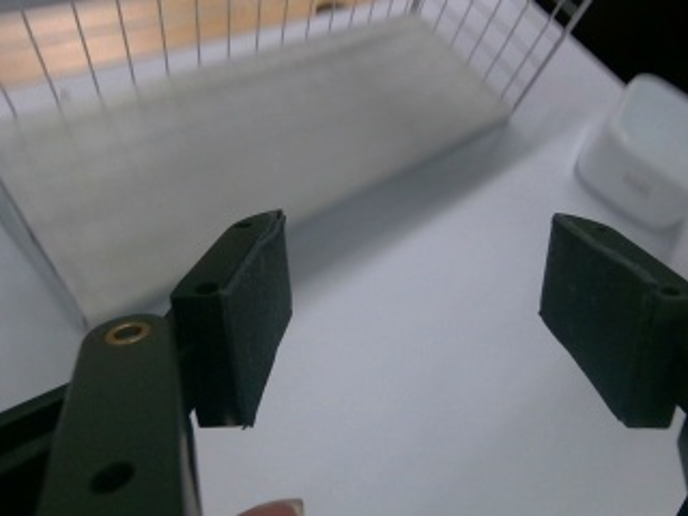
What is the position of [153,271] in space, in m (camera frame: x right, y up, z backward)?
(-0.110, -0.008, -0.284)

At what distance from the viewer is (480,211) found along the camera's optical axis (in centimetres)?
38.1

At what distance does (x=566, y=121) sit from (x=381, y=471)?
0.398m

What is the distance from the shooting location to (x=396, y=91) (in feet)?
1.339

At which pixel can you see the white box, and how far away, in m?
[656,151], 0.369 m

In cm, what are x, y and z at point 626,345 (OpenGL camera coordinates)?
(5.0, -1.6, -7.8)

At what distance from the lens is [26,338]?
0.870ft

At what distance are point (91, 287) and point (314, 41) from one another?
0.275m

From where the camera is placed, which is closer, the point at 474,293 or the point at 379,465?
the point at 379,465

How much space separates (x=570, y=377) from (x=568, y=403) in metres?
0.020

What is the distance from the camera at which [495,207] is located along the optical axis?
1.274 ft

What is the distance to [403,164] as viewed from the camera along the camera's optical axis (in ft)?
1.217

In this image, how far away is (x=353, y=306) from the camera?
0.316 metres

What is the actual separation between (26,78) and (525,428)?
40.8 cm

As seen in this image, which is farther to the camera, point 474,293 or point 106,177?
point 474,293

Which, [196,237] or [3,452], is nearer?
[3,452]

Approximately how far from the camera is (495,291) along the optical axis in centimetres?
34.7

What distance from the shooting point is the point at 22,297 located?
10.82 inches
